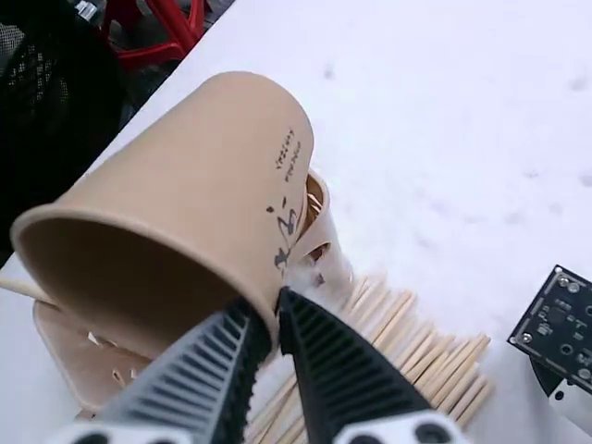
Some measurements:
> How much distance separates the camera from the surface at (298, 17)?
45.0 cm
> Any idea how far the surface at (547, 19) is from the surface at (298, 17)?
24.0 cm
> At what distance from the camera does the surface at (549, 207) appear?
32.3 cm
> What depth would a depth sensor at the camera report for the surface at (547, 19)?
38.2 cm
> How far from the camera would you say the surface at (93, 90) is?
70.8 cm
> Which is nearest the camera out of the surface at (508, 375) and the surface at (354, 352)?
the surface at (354, 352)
